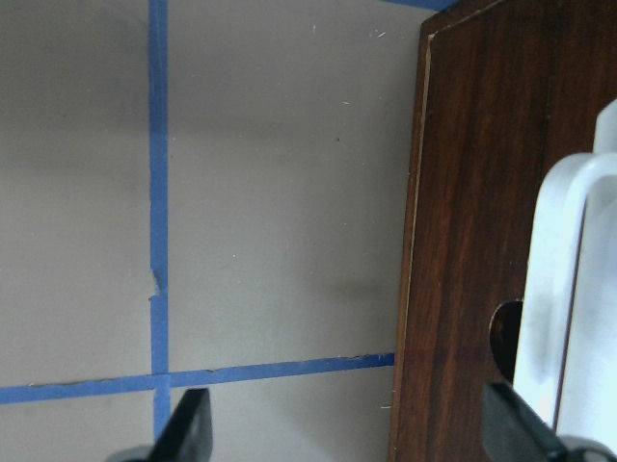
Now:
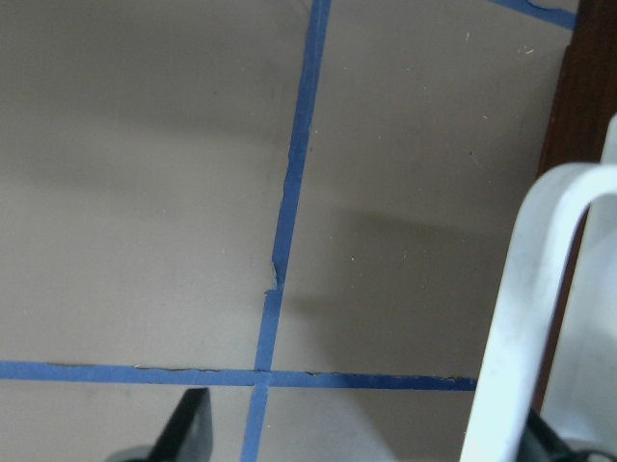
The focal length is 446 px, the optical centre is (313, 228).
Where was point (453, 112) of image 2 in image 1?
[312, 102]
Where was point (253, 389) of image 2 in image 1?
[153, 392]
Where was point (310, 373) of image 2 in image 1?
[210, 371]
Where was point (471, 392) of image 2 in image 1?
[383, 367]
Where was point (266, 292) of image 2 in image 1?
[150, 298]
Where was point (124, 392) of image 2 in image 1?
[23, 410]
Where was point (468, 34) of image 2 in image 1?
[313, 25]
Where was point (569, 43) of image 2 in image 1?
[423, 21]
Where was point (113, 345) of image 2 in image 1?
[3, 367]
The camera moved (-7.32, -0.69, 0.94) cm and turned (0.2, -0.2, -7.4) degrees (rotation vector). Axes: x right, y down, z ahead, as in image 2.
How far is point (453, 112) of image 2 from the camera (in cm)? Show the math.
In image 1: (312, 102)
Lens distortion: small
With the camera's turn undone = (312, 102) rotated by (-0.2, 0.2, 7.4) degrees = (330, 105)
Disparity in x = 330 − 453 = -123 px
Pixels from centre = 330 − 313 = 17 px
Depth = (focal length × move right − pixels from centre × move ahead) ÷ disparity = (446 × (-7.32) − 17 × 0.94) ÷ (-123) = (-3264.72 − 15.98) ÷ (-123) = -3280.7 ÷ (-123) = 26.7 cm
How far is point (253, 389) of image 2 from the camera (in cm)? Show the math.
In image 1: (153, 392)
Lens distortion: small
With the camera's turn undone = (153, 392) rotated by (-0.2, 0.2, 7.4) degrees = (135, 372)
Disparity in x = 135 − 253 = -118 px
Pixels from centre = 135 − 313 = -178 px
Depth = (focal length × move right − pixels from centre × move ahead) ÷ disparity = (446 × (-7.32) − (-178) × 0.94) ÷ (-118) = (-3264.72 − (-167.32)) ÷ (-118) = -3097.4 ÷ (-118) = 26.2 cm
